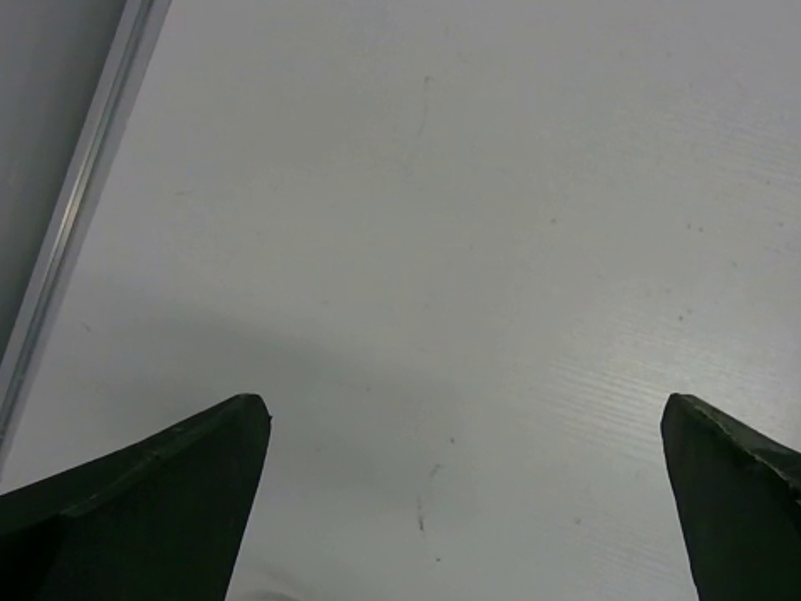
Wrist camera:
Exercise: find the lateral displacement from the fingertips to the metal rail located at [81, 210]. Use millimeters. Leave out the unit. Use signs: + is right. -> -254
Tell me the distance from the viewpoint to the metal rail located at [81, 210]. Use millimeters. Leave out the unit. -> 417
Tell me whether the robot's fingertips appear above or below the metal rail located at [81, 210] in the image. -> below
